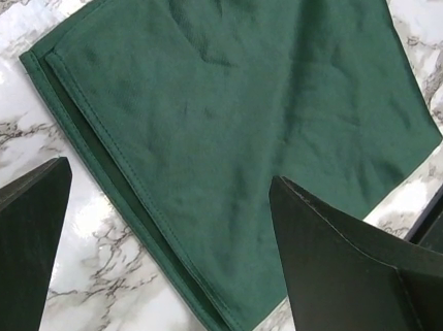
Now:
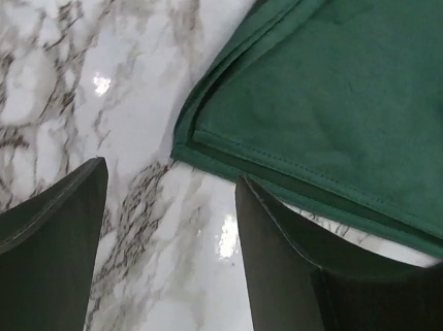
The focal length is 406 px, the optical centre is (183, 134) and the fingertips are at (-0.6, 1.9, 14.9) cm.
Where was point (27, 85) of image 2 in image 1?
out of view
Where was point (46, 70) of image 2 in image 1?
out of view
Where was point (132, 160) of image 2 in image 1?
out of view
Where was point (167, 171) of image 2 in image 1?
[19, 137]
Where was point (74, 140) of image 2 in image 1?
out of view
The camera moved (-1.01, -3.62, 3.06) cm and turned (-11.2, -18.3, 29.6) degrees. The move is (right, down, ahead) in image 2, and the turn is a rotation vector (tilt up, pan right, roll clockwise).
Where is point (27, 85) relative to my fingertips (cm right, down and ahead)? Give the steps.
Same point in image 1: out of view, so can't triangulate
Estimated depth ≈ 19.7 cm
Right of the camera = (x − centre x) × depth ÷ focal length = (27 − 183) × 19.7 ÷ 406 = -7.6 cm
Down from the camera = (y − centre y) × depth ÷ focal length = (85 − 134) × 19.7 ÷ 406 = -2.4 cm
From the fingertips = (right, down, depth) − fingertips = (-7.6, -2.4, 19.7) − (-0.6, 1.9, 14.9) = (-7.0, -4.3, 4.8) cm
Between the fingers? no
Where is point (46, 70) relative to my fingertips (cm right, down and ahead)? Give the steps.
Same point in image 1: out of view, so can't triangulate
Estimated depth ≈ 19.8 cm
Right of the camera = (x − centre x) × depth ÷ focal length = (46 − 183) × 19.8 ÷ 406 = -6.7 cm
Down from the camera = (y − centre y) × depth ÷ focal length = (70 − 134) × 19.8 ÷ 406 = -3.1 cm
From the fingertips = (right, down, depth) − fingertips = (-6.7, -3.1, 19.8) − (-0.6, 1.9, 14.9) = (-6.1, -5.0, 4.9) cm
Between the fingers? no
